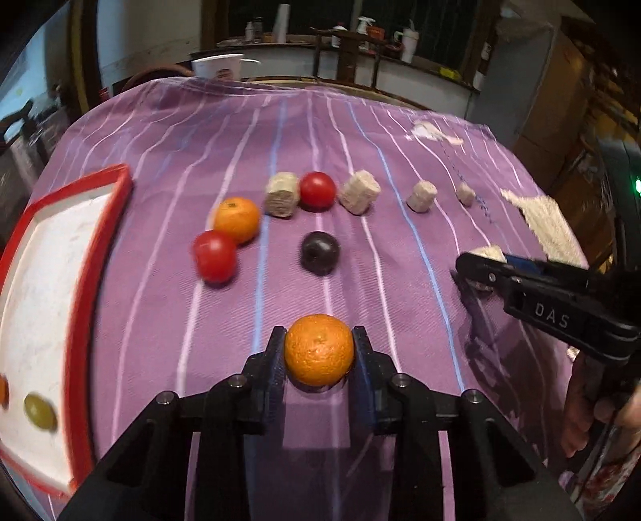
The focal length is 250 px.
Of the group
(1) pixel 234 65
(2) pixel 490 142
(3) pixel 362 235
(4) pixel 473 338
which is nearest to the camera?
(4) pixel 473 338

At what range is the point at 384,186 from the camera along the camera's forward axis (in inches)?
9.39

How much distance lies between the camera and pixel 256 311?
0.145 meters

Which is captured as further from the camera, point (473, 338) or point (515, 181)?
point (515, 181)

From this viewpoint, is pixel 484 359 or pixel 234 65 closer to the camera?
pixel 484 359

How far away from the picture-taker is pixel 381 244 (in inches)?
7.41

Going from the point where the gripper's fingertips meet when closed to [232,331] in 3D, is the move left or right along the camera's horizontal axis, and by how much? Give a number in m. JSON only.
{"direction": "left", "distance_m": 0.051}

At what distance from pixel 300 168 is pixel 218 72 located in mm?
335

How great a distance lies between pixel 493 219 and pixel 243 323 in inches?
11.50

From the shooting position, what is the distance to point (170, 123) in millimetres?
288

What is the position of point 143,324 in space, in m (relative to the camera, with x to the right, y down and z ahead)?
(-0.113, 0.035, 0.126)

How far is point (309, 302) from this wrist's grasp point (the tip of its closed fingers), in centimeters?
2.7

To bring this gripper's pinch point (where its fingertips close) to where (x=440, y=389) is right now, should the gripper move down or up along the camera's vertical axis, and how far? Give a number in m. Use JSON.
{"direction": "down", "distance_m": 0.039}

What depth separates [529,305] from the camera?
8.7 centimetres

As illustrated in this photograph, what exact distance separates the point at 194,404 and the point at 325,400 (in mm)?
72

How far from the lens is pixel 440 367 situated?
13.3 centimetres

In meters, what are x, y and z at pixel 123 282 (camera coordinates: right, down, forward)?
(-0.144, 0.010, 0.139)

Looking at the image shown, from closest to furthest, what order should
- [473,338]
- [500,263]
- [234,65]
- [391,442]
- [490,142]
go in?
[391,442], [500,263], [473,338], [234,65], [490,142]

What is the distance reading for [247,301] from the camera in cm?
14.9

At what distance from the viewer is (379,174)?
0.821 ft

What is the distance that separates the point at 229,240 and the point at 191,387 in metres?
0.093

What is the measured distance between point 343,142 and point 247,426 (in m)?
0.301

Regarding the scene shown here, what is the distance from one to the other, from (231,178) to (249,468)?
23.1 cm

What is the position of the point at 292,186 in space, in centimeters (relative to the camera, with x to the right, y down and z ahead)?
(-2.1, -6.4, 18.2)

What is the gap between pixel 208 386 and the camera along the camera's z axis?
0.114m

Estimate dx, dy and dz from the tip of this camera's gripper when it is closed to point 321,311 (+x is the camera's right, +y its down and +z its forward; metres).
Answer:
(0.001, -0.009, 0.020)

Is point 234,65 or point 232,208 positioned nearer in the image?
point 232,208
